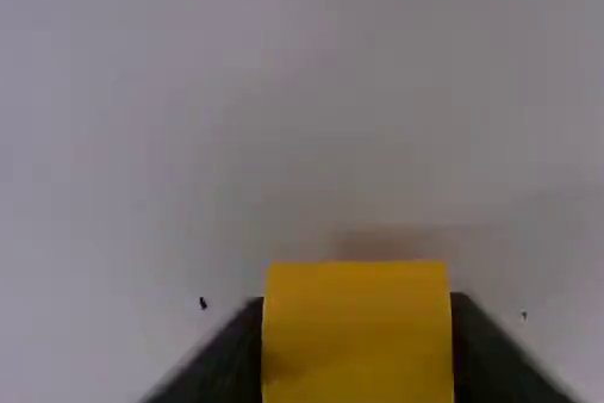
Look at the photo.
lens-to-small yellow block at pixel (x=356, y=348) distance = 7.5 cm
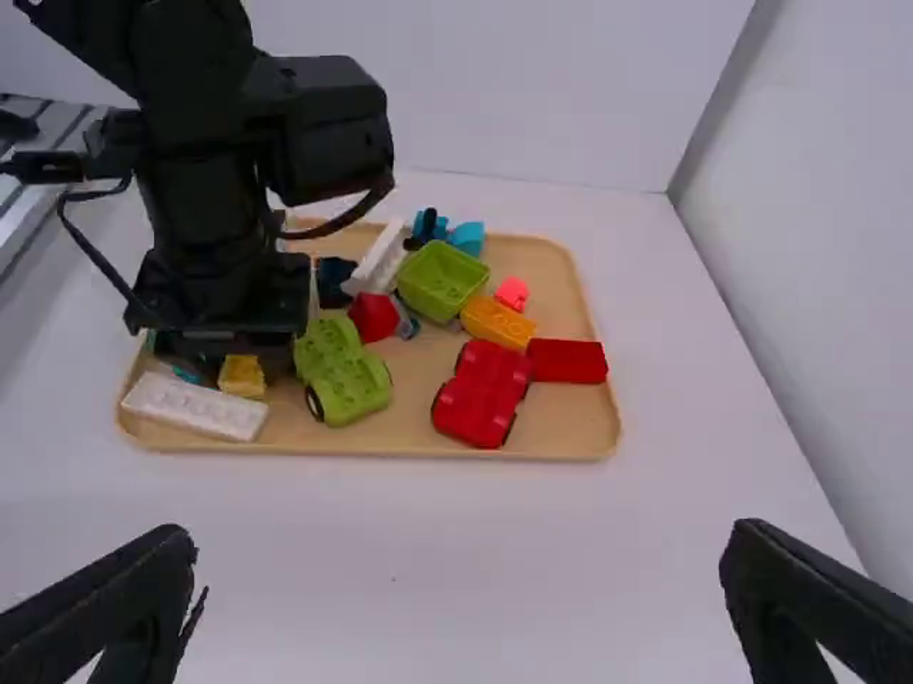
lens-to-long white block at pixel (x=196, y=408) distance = 39.8 cm
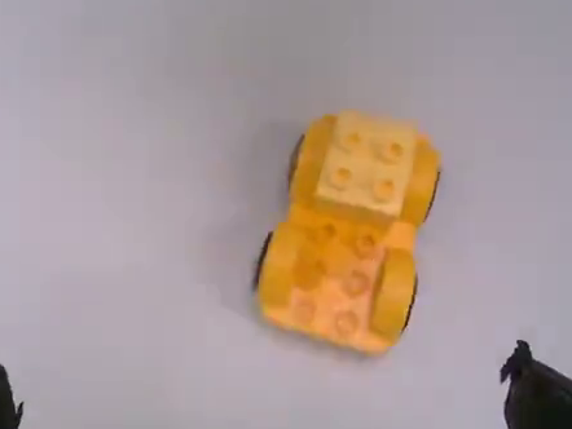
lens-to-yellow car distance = 19.6 cm
